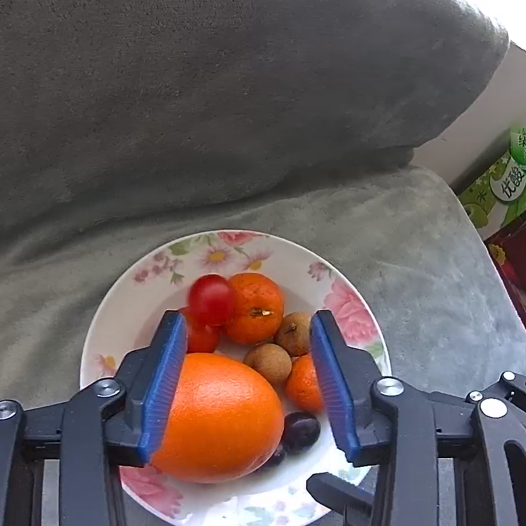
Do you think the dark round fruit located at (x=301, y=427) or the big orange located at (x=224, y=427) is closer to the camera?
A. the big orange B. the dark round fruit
A. the big orange
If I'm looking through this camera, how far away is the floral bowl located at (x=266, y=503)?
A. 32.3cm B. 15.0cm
B. 15.0cm
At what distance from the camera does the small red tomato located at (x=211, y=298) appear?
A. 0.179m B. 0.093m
A. 0.179m
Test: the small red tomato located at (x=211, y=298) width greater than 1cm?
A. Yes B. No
A. Yes
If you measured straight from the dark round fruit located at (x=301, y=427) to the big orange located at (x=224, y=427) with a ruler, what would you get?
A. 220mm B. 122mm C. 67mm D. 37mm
C. 67mm
